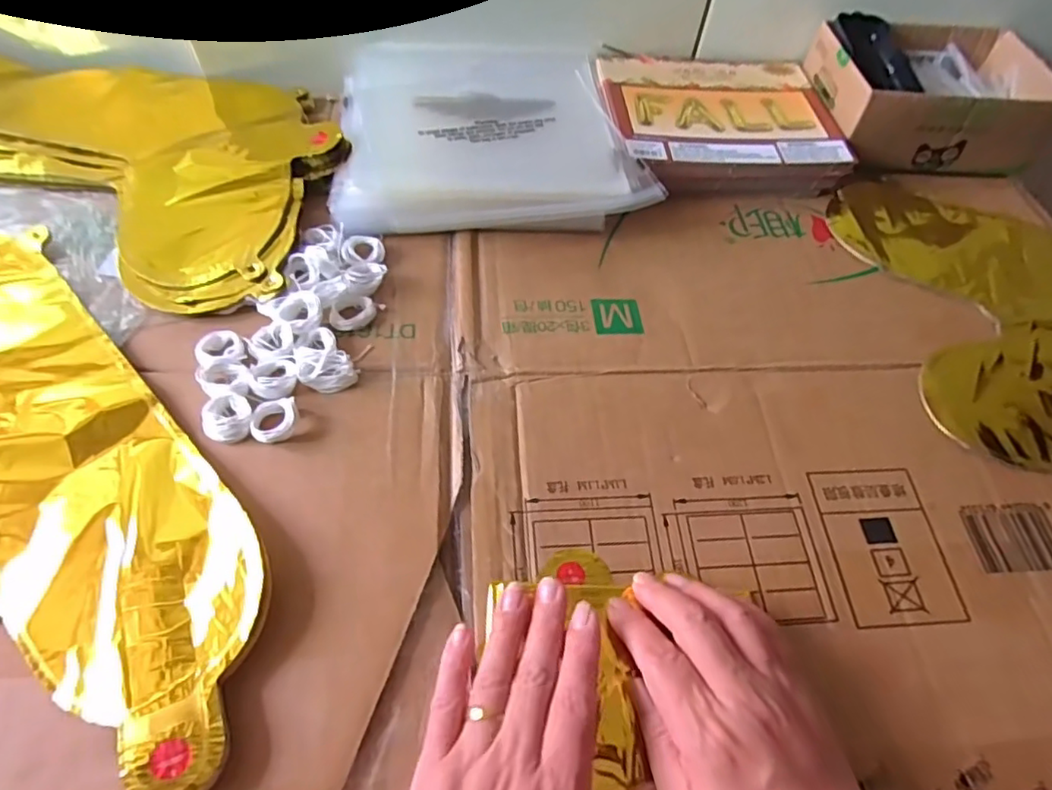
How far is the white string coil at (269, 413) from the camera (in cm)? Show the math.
Edges: (251, 419), (298, 419)
True size ≈ 2.8 cm
Size in pixels = 298 - 251 = 47 px
Focal length ≈ 610 px
Depth = focal length * true size / size in pixels = 610 * 2.8 / 47 = 36.3 cm
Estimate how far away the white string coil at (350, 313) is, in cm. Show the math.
Edges: (328, 313), (377, 313)
True size ≈ 3.2 cm
Size in pixels = 377 - 328 = 49 px
Depth = focal length * true size / size in pixels = 610 * 3.2 / 49 = 39.8 cm
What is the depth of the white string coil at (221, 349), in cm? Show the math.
Edges: (194, 352), (245, 344)
True size ≈ 3.3 cm
Size in pixels = sqrt((245 - 194)^2 + (352 - 344)^2) = 52 px
Depth = focal length * true size / size in pixels = 610 * 3.3 / 52 = 38.7 cm
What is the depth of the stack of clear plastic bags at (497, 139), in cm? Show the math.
Edges: (330, 189), (666, 189)
True size ≈ 28.1 cm
Size in pixels = 666 - 330 = 336 px
Depth = focal length * true size / size in pixels = 610 * 28.1 / 336 = 51.0 cm
